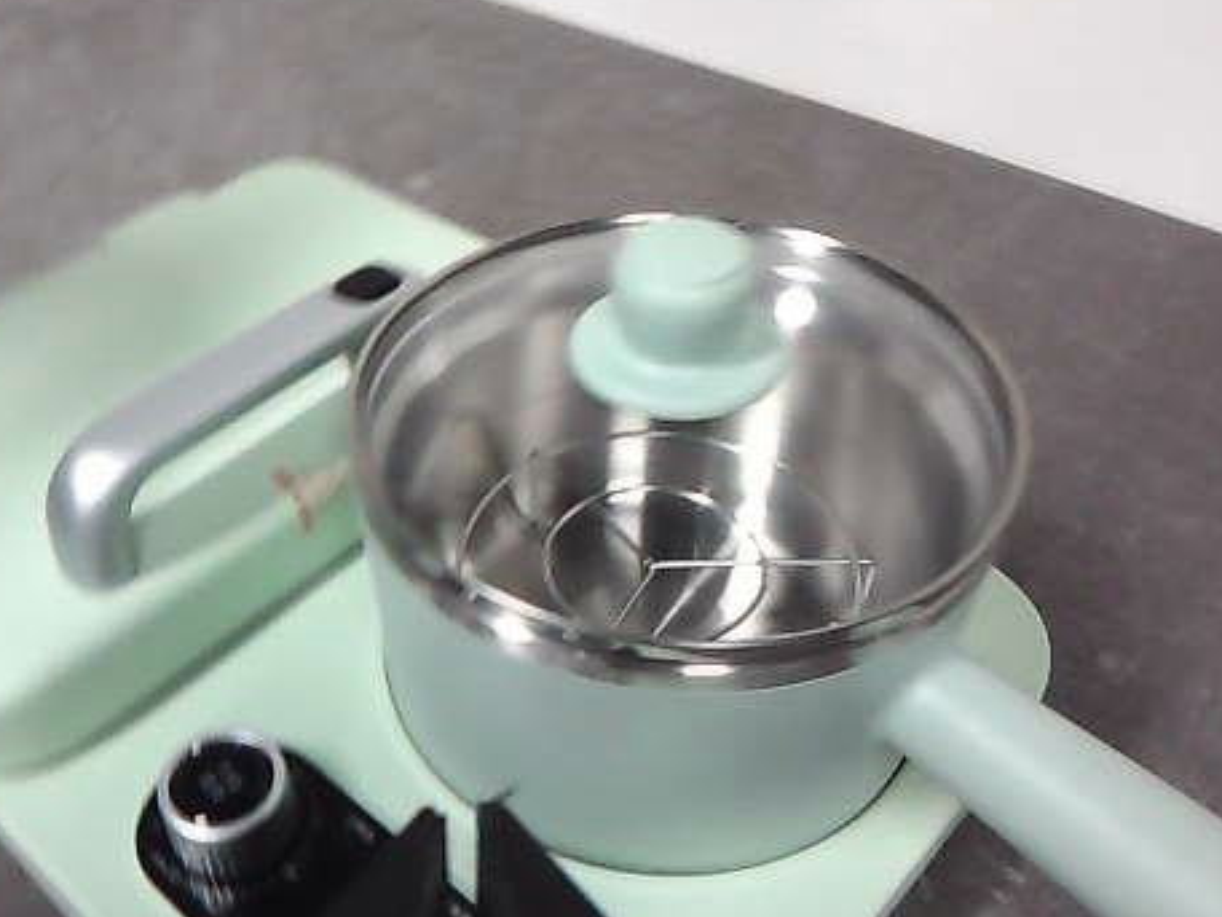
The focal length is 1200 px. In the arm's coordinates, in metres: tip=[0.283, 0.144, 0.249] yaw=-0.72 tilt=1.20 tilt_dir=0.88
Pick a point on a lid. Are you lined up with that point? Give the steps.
Lid: pixel (574, 505)
Going straight down, the gripper lands: below the image
Offset right in the image ≈ 0.028 m
Offset up in the image ≈ 0.197 m
Image right, in the arm's axes = (cos(yaw), sin(yaw)) = (cos(-0.72), sin(-0.72)) = (0.752, -0.659)
Image up, in the arm's axes = (-sin(yaw), cos(yaw)) = (0.659, 0.752)
Move = offset right × image right + offset up × image up = 0.028 × (0.752, -0.659) + 0.197 × (0.659, 0.752) = (0.151, 0.130) m
New position = tip + move = (0.283, 0.144) + (0.151, 0.130) = (0.434, 0.274) m
Distance to move = √(0.151² + 0.130²) = 0.199 m
Lined up (within 0.02 m)? 0.199 ≥ 0.02, so no
